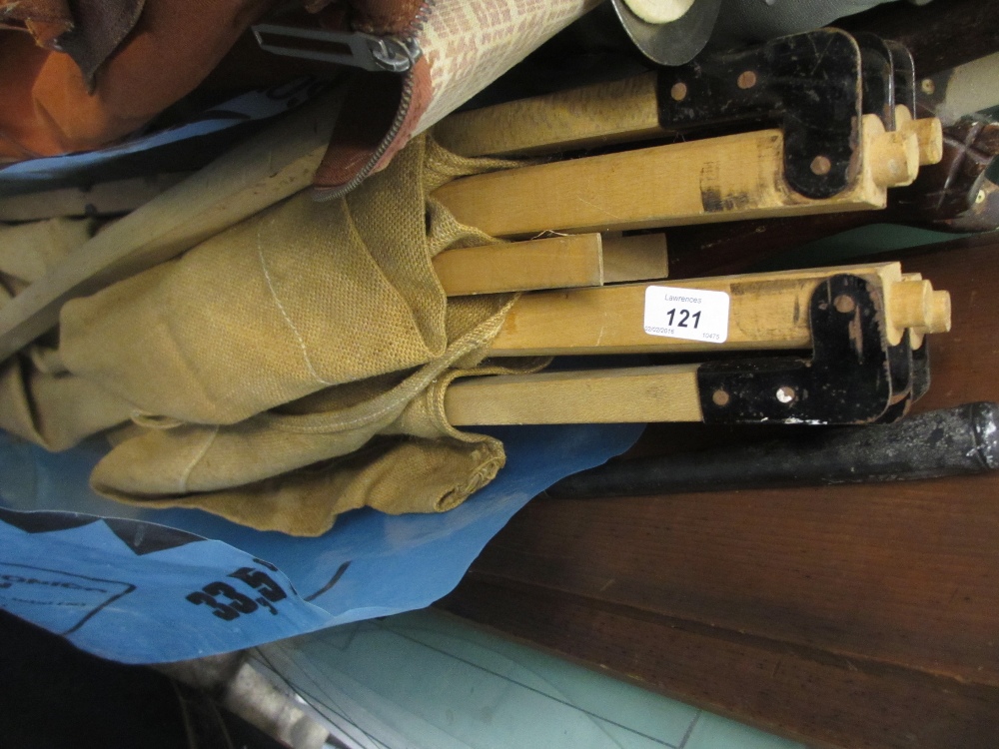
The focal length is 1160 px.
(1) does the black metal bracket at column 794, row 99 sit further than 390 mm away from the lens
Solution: Yes.
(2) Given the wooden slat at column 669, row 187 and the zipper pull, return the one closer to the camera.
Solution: The zipper pull.
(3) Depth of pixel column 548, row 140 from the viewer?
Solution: 587 mm.
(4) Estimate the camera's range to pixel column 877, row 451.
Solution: 597 mm.
